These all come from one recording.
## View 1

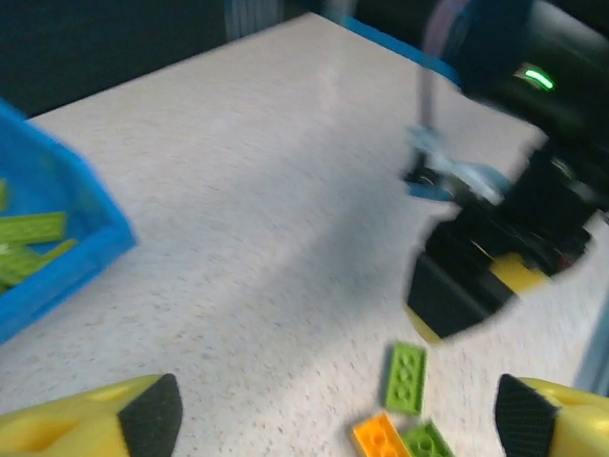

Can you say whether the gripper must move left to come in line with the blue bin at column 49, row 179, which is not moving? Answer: Yes
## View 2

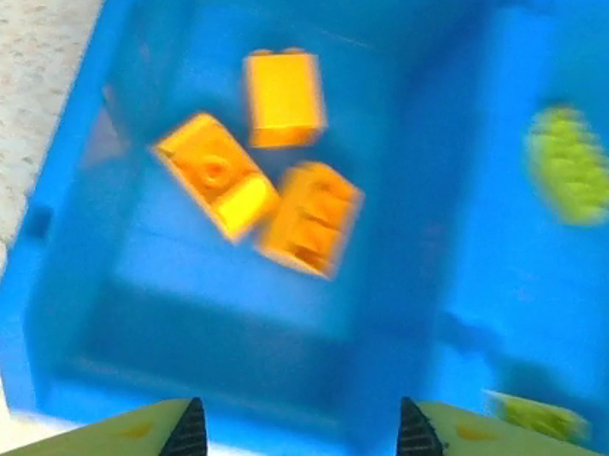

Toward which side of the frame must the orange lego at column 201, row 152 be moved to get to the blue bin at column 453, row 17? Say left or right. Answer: Right
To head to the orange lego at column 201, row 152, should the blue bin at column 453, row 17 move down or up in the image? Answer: Down
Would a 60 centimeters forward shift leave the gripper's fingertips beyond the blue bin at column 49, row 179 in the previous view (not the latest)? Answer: Yes
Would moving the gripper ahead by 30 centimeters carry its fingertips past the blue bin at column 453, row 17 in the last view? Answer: Yes
